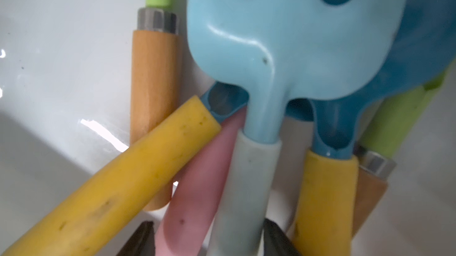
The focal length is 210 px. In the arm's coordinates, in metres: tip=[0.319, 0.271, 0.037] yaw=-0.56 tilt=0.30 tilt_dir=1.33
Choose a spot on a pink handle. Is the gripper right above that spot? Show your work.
Pink handle: at (181, 234)
Where the gripper would land: (208, 224)
Error right in the image: about -0.012 m
Error up in the image: about -0.005 m
Image right, in the arm's axes = (cos(yaw), sin(yaw)) = (cos(-0.56), sin(-0.56)) = (0.847, -0.531)
Image up, in the arm's axes = (-sin(yaw), cos(yaw)) = (0.531, 0.847)
Move = error right * image right + error up * image up = -0.012 * (0.847, -0.531) + (-0.005) * (0.531, 0.847) = (-0.013, 0.002) m
New position = tip + move = (0.319, 0.271) + (-0.013, 0.002) = (0.306, 0.273) m
Distance to move = sqrt((-0.013)^2 + 0.002^2) = 0.013 m
Lined up (within 0.02 m)? 0.013 < 0.02, so yes
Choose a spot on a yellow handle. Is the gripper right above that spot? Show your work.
Yellow handle: at (50, 252)
Where the gripper would land: (208, 224)
Error right in the image: about -0.054 m
Error up in the image: about 0.006 m (measured in the arm's xy plane; from this camera angle, the point appears below the landing spot)
Image right, in the arm's axes = (cos(yaw), sin(yaw)) = (cos(-0.56), sin(-0.56)) = (0.847, -0.531)
Image up, in the arm's axes = (-sin(yaw), cos(yaw)) = (0.531, 0.847)
Move = error right * image right + error up * image up = -0.054 * (0.847, -0.531) + 0.006 * (0.531, 0.847) = (-0.043, 0.034) m
New position = tip + move = (0.319, 0.271) + (-0.043, 0.034) = (0.276, 0.305) m
Distance to move = sqrt((-0.043)^2 + 0.034^2) = 0.055 m
Lined up (within 0.02 m)? 0.055 >= 0.02, so no
